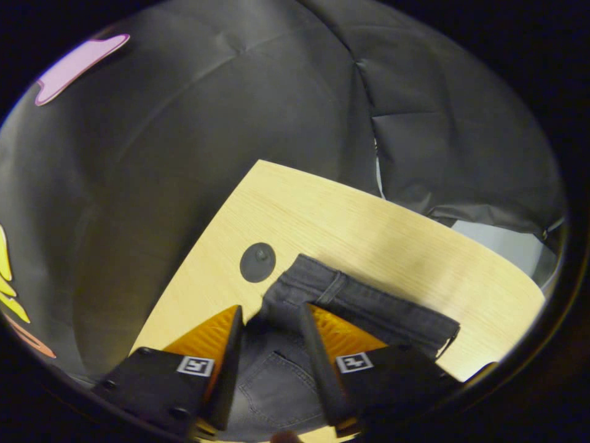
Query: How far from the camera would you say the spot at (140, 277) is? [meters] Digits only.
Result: 0.270
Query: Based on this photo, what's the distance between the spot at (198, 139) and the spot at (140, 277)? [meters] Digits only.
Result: 0.300
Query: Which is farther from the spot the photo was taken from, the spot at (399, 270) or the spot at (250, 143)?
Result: spot at (250, 143)
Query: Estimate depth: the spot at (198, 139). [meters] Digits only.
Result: 0.253
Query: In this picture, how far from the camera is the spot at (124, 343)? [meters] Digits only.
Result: 0.267
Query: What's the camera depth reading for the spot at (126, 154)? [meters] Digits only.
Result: 0.179
